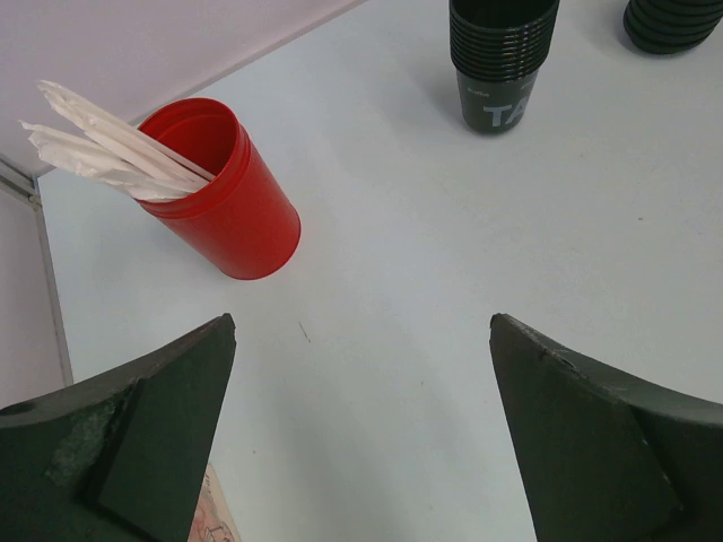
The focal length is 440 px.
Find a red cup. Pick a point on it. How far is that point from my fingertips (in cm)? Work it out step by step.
Where the fingertips would meet: at (359, 327), depth ≈ 14.9 cm
Red cup: at (240, 220), depth ≈ 37.9 cm
Forward = object depth - fingertip depth = 37.9 - 14.9 = 23.0 cm
Right of the fingertips ≈ -10.6 cm
Down from the fingertips ≈ -6.4 cm
Straight-line distance = √(forward² + right² + down²) = √(23.0² + (-10.6)² + (-6.4)²) = 26.1 cm
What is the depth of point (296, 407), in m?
0.411
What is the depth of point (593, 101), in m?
0.475
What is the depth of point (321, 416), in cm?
40.3
